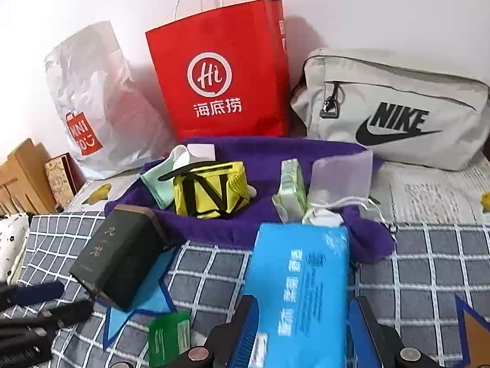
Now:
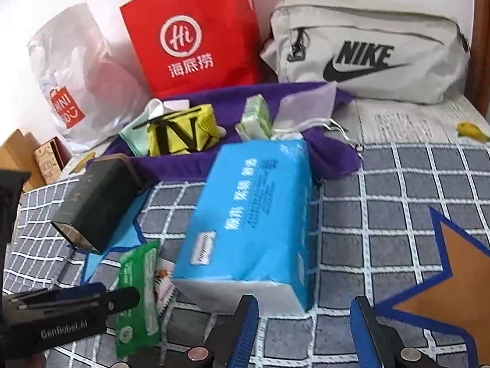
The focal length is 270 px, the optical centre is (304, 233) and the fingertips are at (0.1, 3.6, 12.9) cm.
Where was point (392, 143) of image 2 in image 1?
[423, 223]
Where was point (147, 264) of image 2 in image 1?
[181, 336]
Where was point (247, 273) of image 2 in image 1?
out of view
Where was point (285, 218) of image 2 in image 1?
[335, 325]
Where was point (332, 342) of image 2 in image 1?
out of view
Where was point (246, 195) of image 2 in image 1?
[295, 296]
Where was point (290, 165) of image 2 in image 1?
[336, 262]
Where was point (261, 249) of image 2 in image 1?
[314, 359]
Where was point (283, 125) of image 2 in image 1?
[318, 197]
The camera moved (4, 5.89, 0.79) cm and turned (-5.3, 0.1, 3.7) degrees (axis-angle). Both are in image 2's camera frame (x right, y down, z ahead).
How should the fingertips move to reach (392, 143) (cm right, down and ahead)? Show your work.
Match in image 1: (423, 223)
Lens distortion: too large to triangulate
Depth ≈ 29.9 cm
Right of the camera ≈ 10.6 cm
Down from the camera ≈ -10.8 cm
From the fingertips = (right, down, depth) - fingertips = (10.6, -10.8, 29.9) - (0.1, 3.6, 12.9) = (10.5, -14.4, 17.0) cm
Would closing now pinch that exact spot? no
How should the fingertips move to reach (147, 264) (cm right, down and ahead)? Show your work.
Match in image 1: (181, 336)
Lens distortion: too large to triangulate
Depth ≈ 23.8 cm
Right of the camera ≈ -15.7 cm
Down from the camera ≈ 3.0 cm
From the fingertips = (right, down, depth) - fingertips = (-15.7, 3.0, 23.8) - (0.1, 3.6, 12.9) = (-15.8, -0.6, 10.9) cm
Would closing now pinch that exact spot? no
